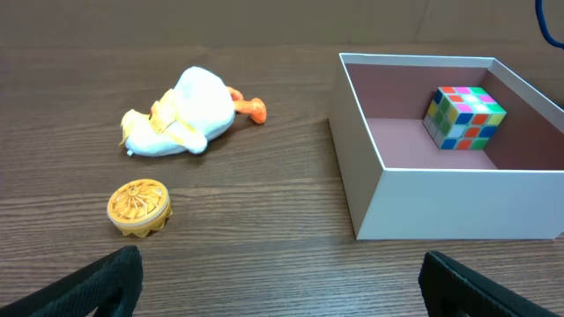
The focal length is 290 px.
Operator: If this image were projected onto a thin translucent screen, which side of the colourful puzzle cube at x=464, y=115 would the duck seem to be on, right or left, to someone standing beside the projector?
Robot: left
Operator: Looking at the front of a transparency of this image, is the colourful puzzle cube at x=464, y=115 on the left or right of the round toy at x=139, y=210?
Robot: right
Operator: As the camera sees it, are both 'the gripper isn't left of the round toy' and 'the round toy isn't right of the gripper' true?
Robot: yes
